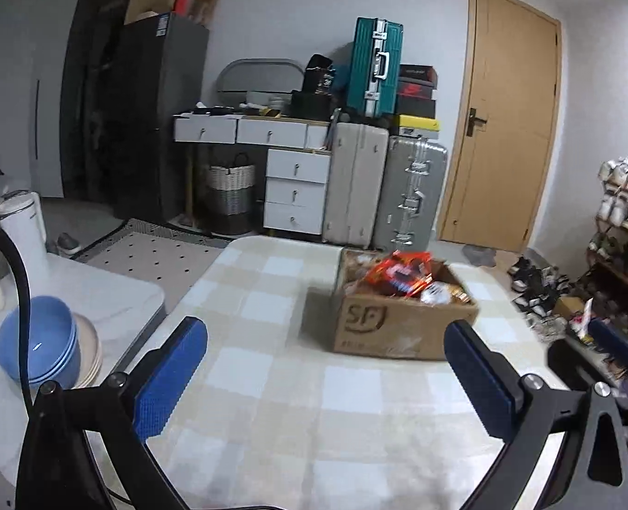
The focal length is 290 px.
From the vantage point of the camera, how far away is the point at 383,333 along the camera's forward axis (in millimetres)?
493

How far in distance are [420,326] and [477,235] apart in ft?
8.724

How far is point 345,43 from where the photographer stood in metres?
1.913

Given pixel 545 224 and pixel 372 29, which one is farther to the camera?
pixel 545 224

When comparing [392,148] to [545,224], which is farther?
[545,224]

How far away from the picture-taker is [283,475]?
0.982 feet

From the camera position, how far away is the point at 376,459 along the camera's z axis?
12.71 inches

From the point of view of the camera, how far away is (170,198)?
7.057 feet

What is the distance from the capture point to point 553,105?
190.4 cm

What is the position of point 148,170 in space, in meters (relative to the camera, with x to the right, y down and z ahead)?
(-1.330, -0.656, 1.948)

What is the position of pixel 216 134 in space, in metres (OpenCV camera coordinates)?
(-0.731, -0.889, 1.920)

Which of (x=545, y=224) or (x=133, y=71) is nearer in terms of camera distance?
(x=133, y=71)

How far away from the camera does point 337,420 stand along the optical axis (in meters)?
0.390

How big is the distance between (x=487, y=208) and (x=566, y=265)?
1104 millimetres

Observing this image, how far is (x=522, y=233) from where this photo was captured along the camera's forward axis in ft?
8.548

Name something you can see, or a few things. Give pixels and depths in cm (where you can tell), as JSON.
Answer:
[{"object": "brown cardboard box", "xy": [398, 324], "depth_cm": 48.3}, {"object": "cable", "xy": [259, 509]}, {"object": "checked tablecloth", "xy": [286, 391], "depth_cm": 44.2}, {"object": "white side table", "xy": [115, 289]}]

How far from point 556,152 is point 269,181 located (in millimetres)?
3053

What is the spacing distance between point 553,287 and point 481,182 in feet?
4.046
